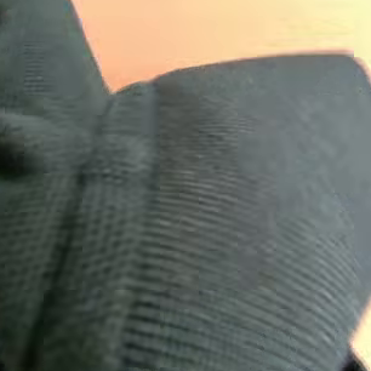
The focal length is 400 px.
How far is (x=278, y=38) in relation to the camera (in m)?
0.212

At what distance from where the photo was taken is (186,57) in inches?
8.65

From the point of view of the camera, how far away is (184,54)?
0.720 ft

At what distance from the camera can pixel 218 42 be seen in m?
0.215

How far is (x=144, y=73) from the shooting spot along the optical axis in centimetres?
22.9

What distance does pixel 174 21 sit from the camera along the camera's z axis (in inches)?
8.50
